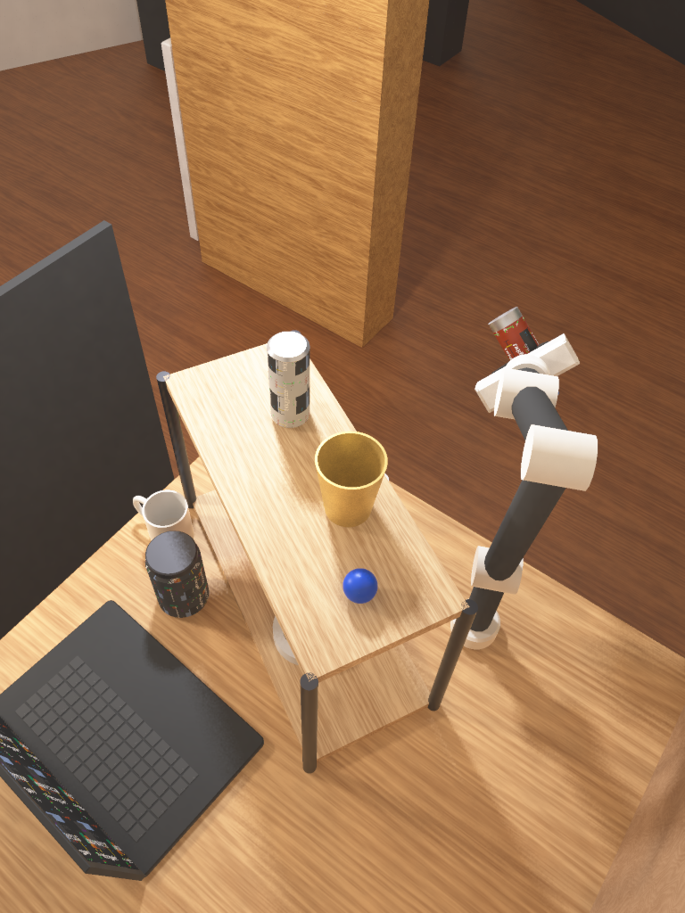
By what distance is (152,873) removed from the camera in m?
0.990

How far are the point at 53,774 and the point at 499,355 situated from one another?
1.842 meters

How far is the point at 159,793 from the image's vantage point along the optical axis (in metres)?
1.037

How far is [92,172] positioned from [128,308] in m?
1.734

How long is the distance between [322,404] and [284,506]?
0.176 meters

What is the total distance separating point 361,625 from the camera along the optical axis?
85.7 cm

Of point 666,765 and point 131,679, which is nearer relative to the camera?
point 666,765

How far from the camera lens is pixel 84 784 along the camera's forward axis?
104.0cm

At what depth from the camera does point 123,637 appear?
1171 millimetres

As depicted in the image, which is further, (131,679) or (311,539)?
(131,679)

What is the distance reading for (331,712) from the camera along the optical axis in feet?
3.629

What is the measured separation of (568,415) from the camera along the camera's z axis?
231.4 centimetres

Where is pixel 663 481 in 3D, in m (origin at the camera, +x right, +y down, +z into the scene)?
(0.915, 0.070, 2.175)

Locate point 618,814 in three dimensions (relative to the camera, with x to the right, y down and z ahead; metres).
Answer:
(0.381, 0.494, 1.051)

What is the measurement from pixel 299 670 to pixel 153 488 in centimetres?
98.1

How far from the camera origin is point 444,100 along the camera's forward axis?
11.219ft

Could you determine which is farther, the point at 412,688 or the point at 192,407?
the point at 412,688
